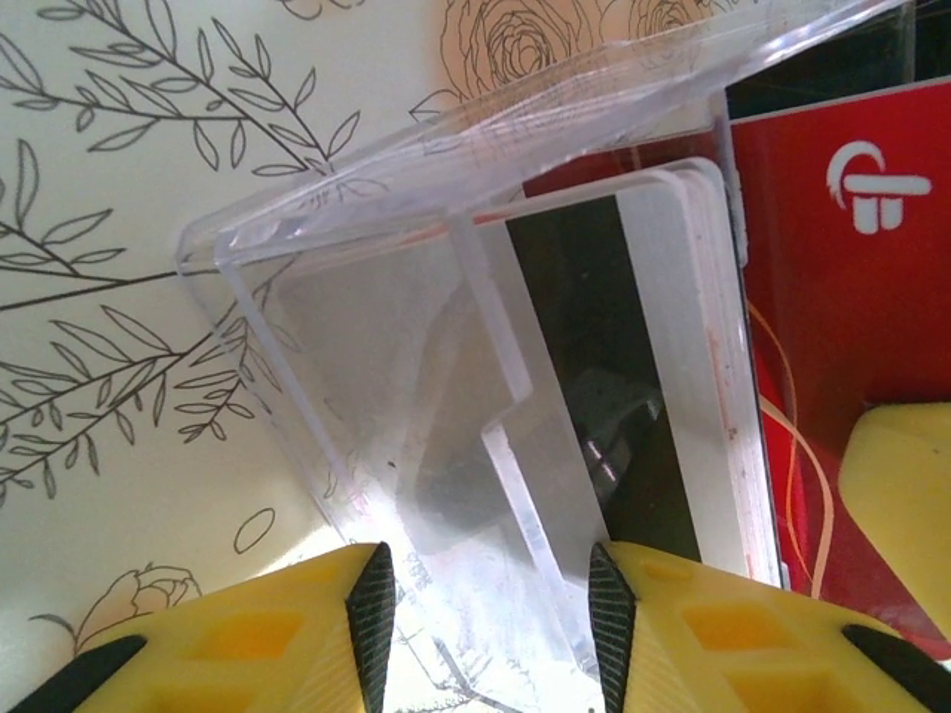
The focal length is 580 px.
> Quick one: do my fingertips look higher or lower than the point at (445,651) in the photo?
Higher.
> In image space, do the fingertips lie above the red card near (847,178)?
No.
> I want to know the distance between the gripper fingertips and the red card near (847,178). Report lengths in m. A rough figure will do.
0.07 m.
